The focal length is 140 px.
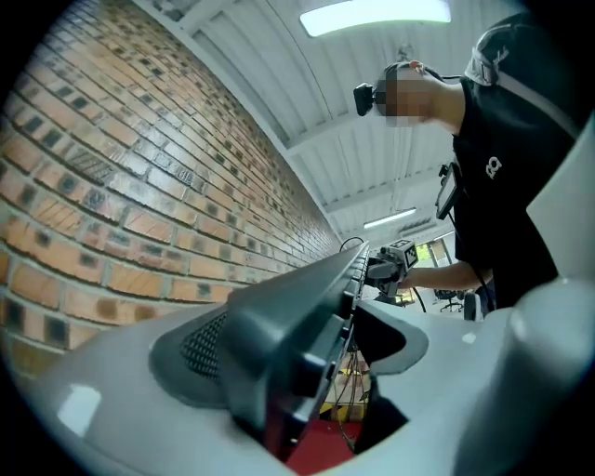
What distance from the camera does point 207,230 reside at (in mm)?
377

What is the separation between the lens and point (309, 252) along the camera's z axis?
44.07 inches

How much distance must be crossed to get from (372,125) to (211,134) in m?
1.846

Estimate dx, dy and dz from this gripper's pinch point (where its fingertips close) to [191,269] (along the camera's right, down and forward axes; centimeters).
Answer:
(-27.1, 3.3, 18.8)

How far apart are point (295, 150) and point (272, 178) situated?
86.7 cm

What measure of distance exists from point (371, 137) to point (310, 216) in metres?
1.394

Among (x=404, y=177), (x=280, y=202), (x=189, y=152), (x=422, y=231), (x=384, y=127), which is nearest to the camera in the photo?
(x=189, y=152)

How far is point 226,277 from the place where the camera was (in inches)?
15.29

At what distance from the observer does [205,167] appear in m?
0.416

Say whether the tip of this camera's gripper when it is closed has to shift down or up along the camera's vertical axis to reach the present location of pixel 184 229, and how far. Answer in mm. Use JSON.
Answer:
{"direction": "up", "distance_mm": 68}

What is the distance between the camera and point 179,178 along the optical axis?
32.0 cm

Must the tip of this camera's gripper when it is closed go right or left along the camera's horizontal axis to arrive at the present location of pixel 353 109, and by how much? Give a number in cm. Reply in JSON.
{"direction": "right", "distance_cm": 63.5}

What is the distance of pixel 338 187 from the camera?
2413mm

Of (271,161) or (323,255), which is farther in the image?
(323,255)

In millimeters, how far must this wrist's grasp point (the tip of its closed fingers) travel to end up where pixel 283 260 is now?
618

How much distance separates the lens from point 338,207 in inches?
107.72

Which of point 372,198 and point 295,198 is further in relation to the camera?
point 372,198

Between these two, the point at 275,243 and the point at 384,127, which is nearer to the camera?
the point at 275,243

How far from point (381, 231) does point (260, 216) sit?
4834 mm

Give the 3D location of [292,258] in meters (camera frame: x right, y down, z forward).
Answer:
(-0.024, 0.142, 0.815)

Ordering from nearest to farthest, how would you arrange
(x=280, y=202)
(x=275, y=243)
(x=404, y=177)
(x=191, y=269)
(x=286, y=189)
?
1. (x=191, y=269)
2. (x=275, y=243)
3. (x=280, y=202)
4. (x=286, y=189)
5. (x=404, y=177)

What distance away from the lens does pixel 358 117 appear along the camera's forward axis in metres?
1.168

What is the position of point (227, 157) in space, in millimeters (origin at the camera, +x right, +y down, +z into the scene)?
(-300, -336, 530)

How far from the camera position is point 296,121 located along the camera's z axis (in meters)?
1.330

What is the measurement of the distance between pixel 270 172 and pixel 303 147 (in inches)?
34.38

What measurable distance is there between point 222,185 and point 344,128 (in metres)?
1.491

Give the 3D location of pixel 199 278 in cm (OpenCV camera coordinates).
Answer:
(-24.9, 11.2, 31.1)
